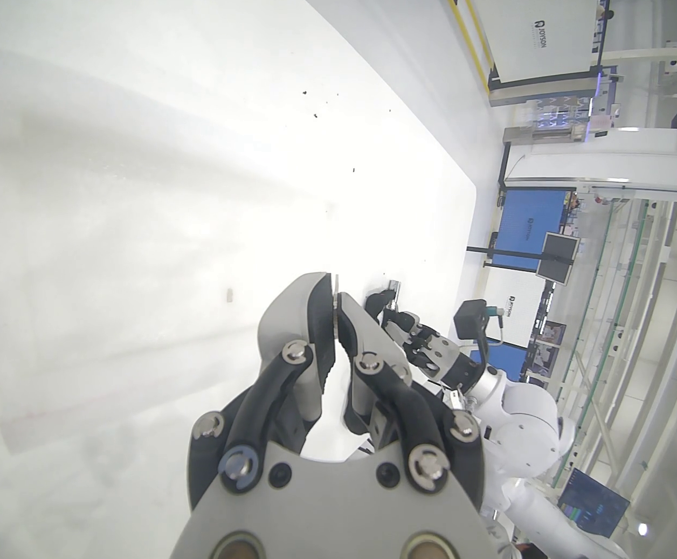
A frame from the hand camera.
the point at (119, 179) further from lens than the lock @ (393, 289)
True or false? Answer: False.
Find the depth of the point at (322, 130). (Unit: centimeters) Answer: 26.4
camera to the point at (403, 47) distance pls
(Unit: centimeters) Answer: 169.9
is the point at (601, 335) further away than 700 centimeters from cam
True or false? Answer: False.
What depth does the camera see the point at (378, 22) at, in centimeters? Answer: 147.4
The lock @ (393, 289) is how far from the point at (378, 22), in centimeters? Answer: 183.6
